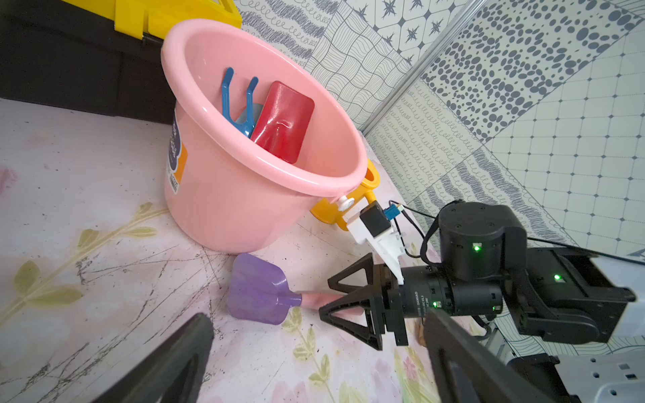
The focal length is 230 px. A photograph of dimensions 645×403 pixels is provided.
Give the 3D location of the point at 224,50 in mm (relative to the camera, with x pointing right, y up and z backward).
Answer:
(-104, 151, -250)

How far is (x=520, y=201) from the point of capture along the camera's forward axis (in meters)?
0.60

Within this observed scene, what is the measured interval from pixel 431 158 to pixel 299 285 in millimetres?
653

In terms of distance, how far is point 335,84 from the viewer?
0.72m

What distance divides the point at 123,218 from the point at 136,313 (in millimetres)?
99

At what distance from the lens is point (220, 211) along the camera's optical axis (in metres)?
0.22

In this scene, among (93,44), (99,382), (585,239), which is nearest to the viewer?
(99,382)

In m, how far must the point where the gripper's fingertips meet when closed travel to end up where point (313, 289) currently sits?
0.26

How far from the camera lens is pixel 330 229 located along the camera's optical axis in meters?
0.45

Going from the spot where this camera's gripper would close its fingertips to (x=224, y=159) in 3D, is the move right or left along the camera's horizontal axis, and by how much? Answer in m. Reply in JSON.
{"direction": "left", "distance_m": 0.073}

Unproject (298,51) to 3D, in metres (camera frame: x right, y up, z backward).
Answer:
(-0.053, 0.356, -0.594)

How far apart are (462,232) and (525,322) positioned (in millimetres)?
106

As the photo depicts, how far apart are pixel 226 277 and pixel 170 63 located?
218 mm

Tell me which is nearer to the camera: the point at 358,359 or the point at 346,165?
the point at 346,165

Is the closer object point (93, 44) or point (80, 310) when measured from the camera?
point (80, 310)

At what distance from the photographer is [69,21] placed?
0.21 metres

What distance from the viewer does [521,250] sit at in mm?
214

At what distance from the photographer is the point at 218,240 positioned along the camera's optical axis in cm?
25.7

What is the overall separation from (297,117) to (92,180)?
24.7 centimetres

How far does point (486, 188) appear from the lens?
2.153ft

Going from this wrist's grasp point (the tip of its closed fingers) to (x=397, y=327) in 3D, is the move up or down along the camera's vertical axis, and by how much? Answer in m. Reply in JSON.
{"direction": "down", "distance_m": 0.087}

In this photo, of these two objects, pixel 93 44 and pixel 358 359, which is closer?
pixel 93 44

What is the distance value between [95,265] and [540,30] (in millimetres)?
984

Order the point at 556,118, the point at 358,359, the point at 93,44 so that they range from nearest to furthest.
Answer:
the point at 93,44 → the point at 358,359 → the point at 556,118

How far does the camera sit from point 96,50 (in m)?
0.24

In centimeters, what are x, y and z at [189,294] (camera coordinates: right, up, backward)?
(-14.0, -9.9, -24.5)

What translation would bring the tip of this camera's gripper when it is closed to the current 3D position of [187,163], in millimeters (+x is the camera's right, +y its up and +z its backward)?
(-116, 77, -105)
